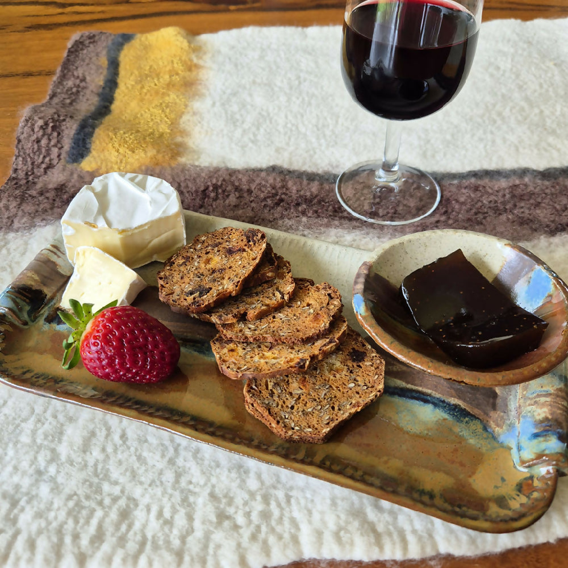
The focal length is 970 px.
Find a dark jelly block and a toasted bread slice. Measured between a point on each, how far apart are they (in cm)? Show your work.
Dark jelly block: pixel (470, 314), depth ≈ 37.3 cm
Toasted bread slice: pixel (318, 392), depth ≈ 37.0 cm
Difference across the image ≈ 6.5 cm
Depth difference = 37.3 - 37.0 = 0.3 cm
Total distance = √(difference across the image² + depth difference²) = √(6.5² + 0.3²) = 6.5 cm
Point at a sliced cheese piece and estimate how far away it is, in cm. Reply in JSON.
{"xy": [126, 218], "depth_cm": 42.6}
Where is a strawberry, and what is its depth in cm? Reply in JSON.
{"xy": [119, 343], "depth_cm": 36.7}
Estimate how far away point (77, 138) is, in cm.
50.9
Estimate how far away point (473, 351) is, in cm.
35.9
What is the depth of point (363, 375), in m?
0.373
